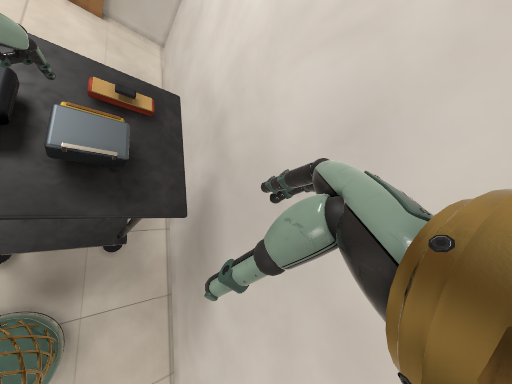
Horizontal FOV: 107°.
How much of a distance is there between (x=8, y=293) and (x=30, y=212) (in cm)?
98.0

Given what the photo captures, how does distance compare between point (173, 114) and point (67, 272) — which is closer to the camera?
point (173, 114)

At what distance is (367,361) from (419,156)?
46.6 centimetres

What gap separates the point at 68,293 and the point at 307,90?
1.509 metres

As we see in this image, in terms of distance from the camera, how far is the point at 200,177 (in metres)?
1.127

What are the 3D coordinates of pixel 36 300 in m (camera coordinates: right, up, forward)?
(-1.084, -0.536, 0.927)

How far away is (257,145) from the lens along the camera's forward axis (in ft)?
2.512

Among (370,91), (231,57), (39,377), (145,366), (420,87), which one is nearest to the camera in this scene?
(420,87)

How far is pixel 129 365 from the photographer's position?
1.062m

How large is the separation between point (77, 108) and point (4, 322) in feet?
3.064

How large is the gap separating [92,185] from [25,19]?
1.871 m

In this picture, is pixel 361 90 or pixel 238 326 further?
pixel 238 326

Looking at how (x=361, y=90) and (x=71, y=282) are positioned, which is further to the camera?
(x=71, y=282)

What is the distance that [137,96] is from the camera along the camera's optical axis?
0.574 m

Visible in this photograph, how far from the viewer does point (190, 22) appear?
1.478 metres

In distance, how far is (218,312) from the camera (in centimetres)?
87.5

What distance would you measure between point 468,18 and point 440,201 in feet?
1.133

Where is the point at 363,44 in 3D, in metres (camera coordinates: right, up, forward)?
(0.279, 0.383, 0.488)

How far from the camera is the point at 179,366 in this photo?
1132 millimetres

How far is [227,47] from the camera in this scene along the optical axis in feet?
3.322

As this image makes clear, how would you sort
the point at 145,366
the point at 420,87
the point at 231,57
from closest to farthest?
the point at 420,87
the point at 231,57
the point at 145,366

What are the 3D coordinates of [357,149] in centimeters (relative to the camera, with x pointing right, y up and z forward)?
(25.8, 10.8, 47.8)

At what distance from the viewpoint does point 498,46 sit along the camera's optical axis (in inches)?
12.67
